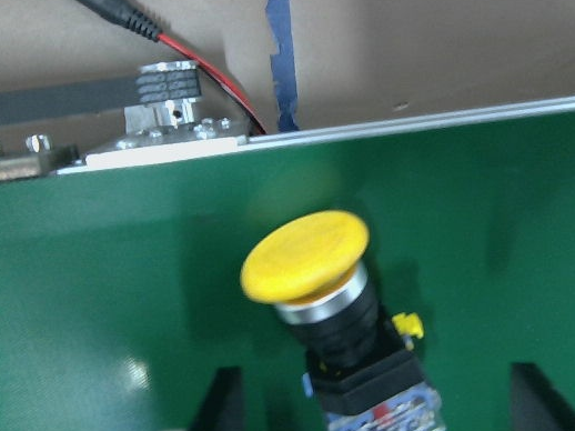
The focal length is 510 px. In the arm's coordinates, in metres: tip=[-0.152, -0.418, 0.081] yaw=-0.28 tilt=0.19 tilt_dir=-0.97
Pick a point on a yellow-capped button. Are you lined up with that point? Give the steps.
Yellow-capped button: at (301, 260)
Spot straight below the gripper: (372, 383)
Offset right in the image ≈ -0.020 m
Offset up in the image ≈ 0.042 m
Image right, in the arm's axes = (cos(yaw), sin(yaw)) = (cos(-0.28), sin(-0.28)) = (0.961, -0.276)
Image up, in the arm's axes = (-sin(yaw), cos(yaw)) = (0.276, 0.961)
Move = offset right × image right + offset up × image up = -0.020 × (0.961, -0.276) + 0.042 × (0.276, 0.961) = (-0.008, 0.046) m
New position = tip + move = (-0.152, -0.418) + (-0.008, 0.046) = (-0.160, -0.372) m
Length of the move = √((-0.008)² + 0.046²) = 0.047 m
Lined up (within 0.02 m)? 0.047 ≥ 0.02, so no
